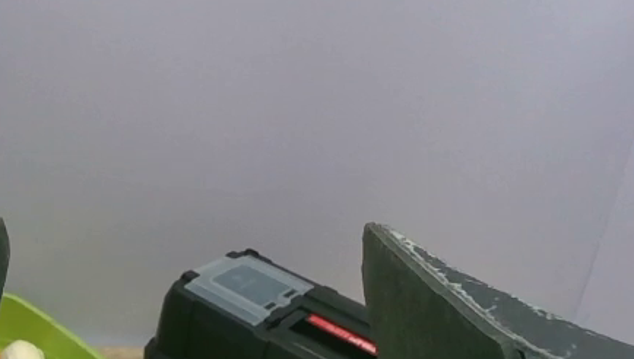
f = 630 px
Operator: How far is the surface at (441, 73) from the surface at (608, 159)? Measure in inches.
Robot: 14.6 in
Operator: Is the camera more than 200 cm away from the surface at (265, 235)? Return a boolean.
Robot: false
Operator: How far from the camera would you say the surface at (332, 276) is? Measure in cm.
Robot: 106.8 cm
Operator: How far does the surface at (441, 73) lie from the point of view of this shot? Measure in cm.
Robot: 100.5 cm
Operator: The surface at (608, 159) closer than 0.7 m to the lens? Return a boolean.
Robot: false
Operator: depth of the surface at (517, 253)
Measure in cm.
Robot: 117.8 cm
